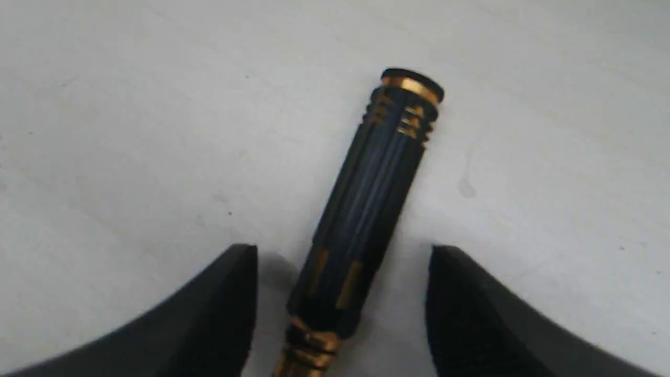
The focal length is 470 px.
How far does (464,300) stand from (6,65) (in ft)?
0.506

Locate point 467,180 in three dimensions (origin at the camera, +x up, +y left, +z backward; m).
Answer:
(-0.001, -0.036, -0.126)

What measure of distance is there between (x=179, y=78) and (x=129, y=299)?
6.5 centimetres

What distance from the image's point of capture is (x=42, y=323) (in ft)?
0.436

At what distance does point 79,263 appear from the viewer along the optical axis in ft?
0.442

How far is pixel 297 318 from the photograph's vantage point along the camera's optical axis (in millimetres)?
111

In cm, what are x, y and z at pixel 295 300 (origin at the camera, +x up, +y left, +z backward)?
(-2.9, 1.0, -11.3)

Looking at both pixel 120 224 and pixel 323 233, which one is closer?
pixel 323 233

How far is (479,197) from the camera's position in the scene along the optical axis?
125 millimetres

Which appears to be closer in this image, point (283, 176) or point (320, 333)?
point (320, 333)

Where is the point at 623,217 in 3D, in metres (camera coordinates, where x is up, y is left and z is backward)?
(-0.010, -0.073, -0.120)

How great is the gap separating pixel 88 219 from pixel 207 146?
4.0 cm

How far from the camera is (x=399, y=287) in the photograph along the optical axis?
124mm

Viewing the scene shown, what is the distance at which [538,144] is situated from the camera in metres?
0.126

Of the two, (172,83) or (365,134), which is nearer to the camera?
(365,134)

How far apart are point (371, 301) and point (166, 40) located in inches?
3.89

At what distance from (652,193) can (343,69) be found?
0.088 metres

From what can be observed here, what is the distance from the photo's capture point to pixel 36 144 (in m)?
0.143

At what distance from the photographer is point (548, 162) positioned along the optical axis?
12.4 cm

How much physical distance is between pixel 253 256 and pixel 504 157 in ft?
0.232

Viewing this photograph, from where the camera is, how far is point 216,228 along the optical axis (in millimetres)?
132
